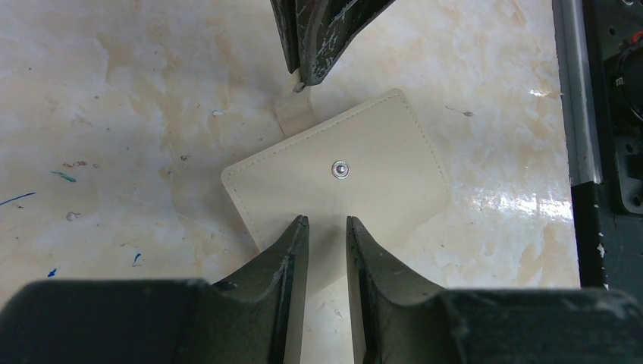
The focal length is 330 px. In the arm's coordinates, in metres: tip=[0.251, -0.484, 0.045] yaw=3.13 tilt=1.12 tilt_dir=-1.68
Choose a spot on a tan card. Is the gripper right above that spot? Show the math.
Tan card: at (294, 114)
Going straight down, the gripper lands at: (314, 231)
Offset right in the image ≈ -0.013 m
Offset up in the image ≈ 0.066 m
Image right, in the arm's axes = (cos(yaw), sin(yaw)) = (cos(3.13), sin(3.13)) = (-1.000, 0.012)
Image up, in the arm's axes = (-sin(yaw), cos(yaw)) = (-0.012, -1.000)
Move = offset right * image right + offset up * image up = -0.013 * (-1.000, 0.012) + 0.066 * (-0.012, -1.000) = (0.012, -0.066) m
New position = tip + move = (0.251, -0.484) + (0.012, -0.066) = (0.263, -0.550) m
Distance to move = sqrt(0.012^2 + (-0.066)^2) = 0.067 m
Lined up (within 0.02 m)? 0.067 >= 0.02, so no
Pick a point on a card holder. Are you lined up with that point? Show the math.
Card holder: at (364, 152)
Going straight down, the gripper lands at: (314, 231)
Offset right in the image ≈ 0.021 m
Offset up in the image ≈ 0.038 m
Image right, in the arm's axes = (cos(yaw), sin(yaw)) = (cos(3.13), sin(3.13)) = (-1.000, 0.012)
Image up, in the arm's axes = (-sin(yaw), cos(yaw)) = (-0.012, -1.000)
Move = offset right * image right + offset up * image up = 0.021 * (-1.000, 0.012) + 0.038 * (-0.012, -1.000) = (-0.021, -0.038) m
New position = tip + move = (0.251, -0.484) + (-0.021, -0.038) = (0.230, -0.522) m
Distance to move = sqrt((-0.021)^2 + (-0.038)^2) = 0.043 m
Lined up (within 0.02 m)? 0.043 >= 0.02, so no
